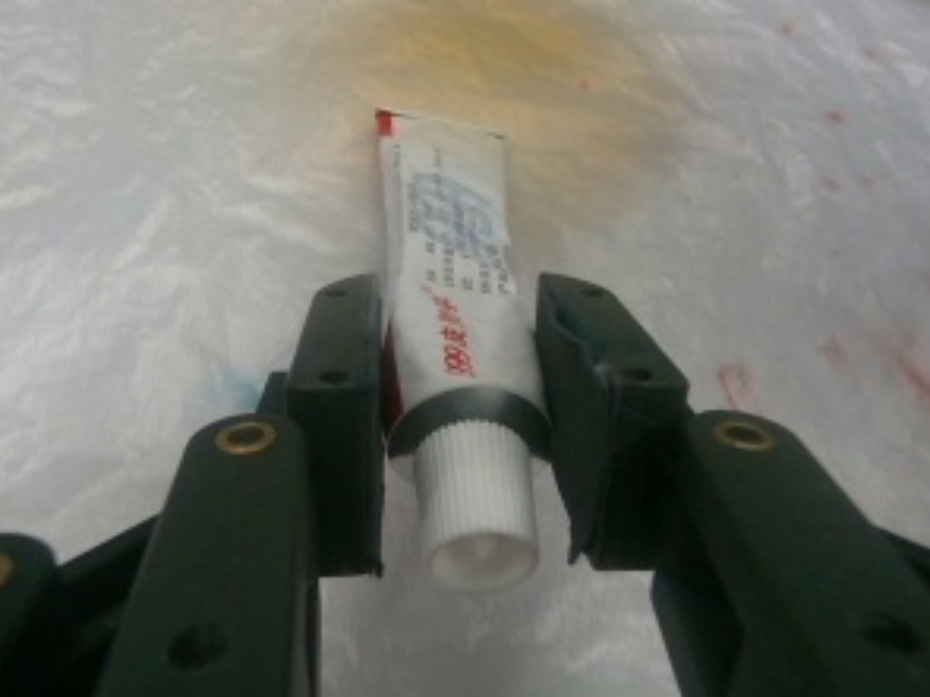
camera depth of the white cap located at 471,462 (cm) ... 9.0
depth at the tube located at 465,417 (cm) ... 9.4
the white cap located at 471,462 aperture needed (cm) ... 1.4
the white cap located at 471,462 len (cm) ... 2.2
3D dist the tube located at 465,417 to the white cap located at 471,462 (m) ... 0.007
